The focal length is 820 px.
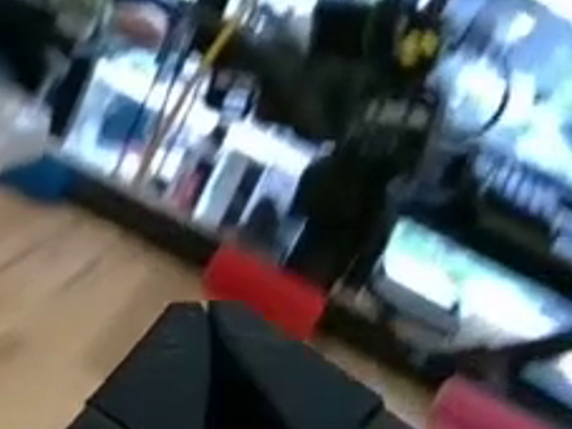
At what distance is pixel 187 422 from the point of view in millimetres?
69

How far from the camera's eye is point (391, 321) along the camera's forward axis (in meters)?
0.85

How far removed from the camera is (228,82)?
674 mm

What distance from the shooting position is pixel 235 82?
671 millimetres

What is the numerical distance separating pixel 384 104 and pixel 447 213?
0.35m

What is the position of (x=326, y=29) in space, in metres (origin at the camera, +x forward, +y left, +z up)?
(0.654, -0.028, 0.145)

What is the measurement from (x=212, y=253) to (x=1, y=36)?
2.22 metres

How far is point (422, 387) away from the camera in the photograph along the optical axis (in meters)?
0.82

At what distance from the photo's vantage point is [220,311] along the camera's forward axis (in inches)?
3.92

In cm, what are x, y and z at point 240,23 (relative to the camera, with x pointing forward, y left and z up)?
(129.6, 7.5, 30.1)

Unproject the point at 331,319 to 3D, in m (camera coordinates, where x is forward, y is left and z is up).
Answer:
(0.833, -0.040, -0.103)

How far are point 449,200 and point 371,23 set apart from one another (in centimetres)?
34.8

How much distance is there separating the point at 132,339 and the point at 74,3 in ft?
6.17

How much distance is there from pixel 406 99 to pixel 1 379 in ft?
1.17

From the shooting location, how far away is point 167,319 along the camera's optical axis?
94 mm

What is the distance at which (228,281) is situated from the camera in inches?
30.36

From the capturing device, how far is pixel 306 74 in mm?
621
